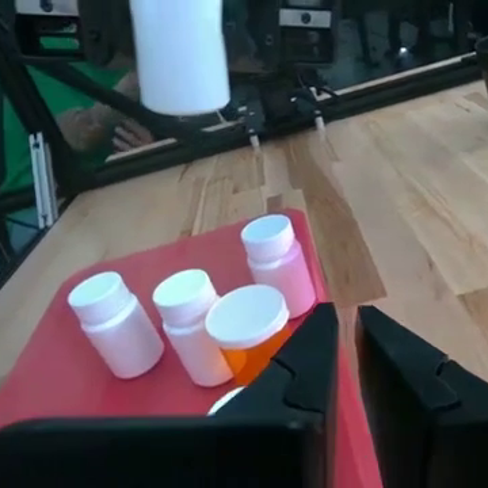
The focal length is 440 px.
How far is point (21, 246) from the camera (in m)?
0.61
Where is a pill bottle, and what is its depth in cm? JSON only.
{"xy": [183, 297], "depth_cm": 26.4}
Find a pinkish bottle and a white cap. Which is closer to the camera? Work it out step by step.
Pinkish bottle: at (277, 256), depth ~ 29.6 cm
White cap: at (246, 317), depth ~ 23.8 cm
Depths: 23.8 < 29.6
Closer: white cap
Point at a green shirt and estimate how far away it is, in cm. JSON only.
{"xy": [63, 96], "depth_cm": 70.5}
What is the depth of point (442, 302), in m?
0.31
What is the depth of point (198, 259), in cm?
33.4
